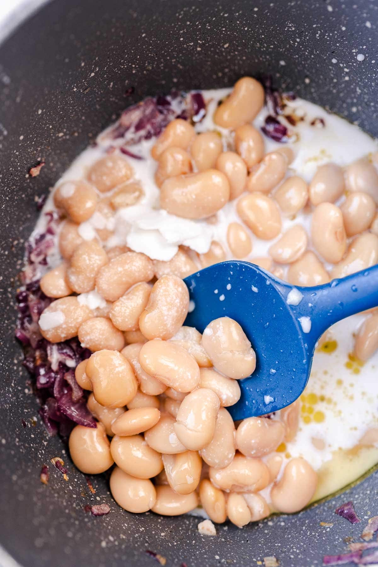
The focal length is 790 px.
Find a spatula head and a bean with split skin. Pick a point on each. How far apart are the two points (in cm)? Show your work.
Spatula head: at (260, 329), depth ≈ 27.5 cm
Bean with split skin: at (195, 194), depth ≈ 28.6 cm
Difference in the image plane ≈ 5.4 cm
Depth difference = 28.6 − 27.5 = 1.1 cm
Distance = √(difference in the image plane² + depth difference²) = √(5.4² + 1.1²) = 5.5 cm
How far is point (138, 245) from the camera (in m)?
0.29
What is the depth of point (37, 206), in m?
0.30
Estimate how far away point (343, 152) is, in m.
0.31
